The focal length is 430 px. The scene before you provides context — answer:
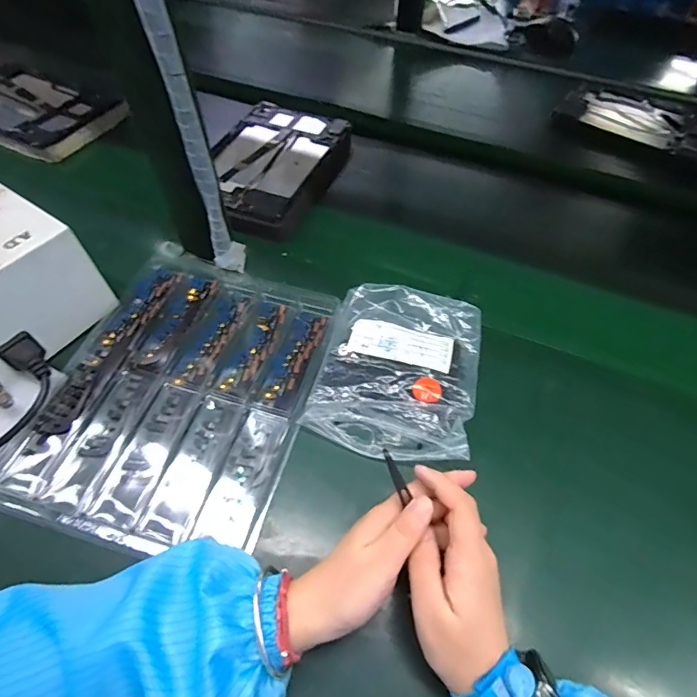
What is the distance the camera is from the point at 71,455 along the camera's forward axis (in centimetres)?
36.6

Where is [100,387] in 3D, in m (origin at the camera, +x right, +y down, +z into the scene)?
(-0.221, 0.036, 0.393)

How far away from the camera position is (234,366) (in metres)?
0.415

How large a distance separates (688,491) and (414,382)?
1.277 ft

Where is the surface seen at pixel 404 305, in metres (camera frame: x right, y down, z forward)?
(0.056, -0.043, 0.435)

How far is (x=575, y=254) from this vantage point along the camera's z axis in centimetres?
105.3

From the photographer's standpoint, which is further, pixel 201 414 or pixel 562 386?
pixel 562 386

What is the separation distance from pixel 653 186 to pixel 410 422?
3.027ft

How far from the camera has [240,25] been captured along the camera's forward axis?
1259 mm

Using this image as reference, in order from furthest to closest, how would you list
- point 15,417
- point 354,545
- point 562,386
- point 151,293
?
point 562,386 → point 151,293 → point 15,417 → point 354,545

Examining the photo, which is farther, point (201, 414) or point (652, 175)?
point (652, 175)

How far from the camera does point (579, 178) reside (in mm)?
947

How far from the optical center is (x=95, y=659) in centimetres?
23.1

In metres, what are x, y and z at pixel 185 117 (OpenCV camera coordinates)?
(-0.132, -0.188, 0.358)

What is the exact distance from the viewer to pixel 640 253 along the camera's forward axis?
1016mm

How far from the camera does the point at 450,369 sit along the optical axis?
1.315 feet

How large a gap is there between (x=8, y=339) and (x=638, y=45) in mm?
1370

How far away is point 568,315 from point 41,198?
754mm

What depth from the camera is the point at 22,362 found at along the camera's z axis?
388 millimetres

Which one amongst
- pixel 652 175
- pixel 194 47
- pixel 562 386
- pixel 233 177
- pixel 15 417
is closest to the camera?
pixel 15 417

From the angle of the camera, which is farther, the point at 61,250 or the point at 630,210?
the point at 630,210

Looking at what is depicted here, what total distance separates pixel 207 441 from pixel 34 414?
0.144 m

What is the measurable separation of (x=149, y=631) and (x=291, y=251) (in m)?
0.400
